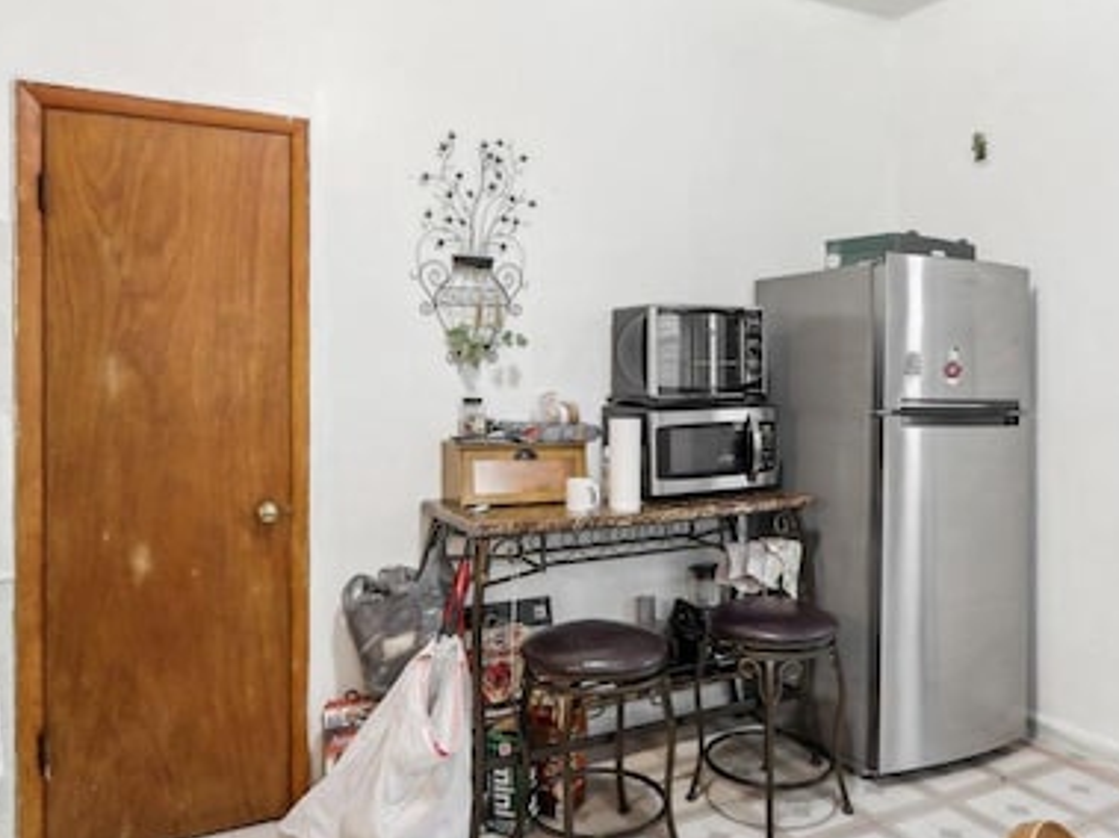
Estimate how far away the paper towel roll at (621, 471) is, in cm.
275.6
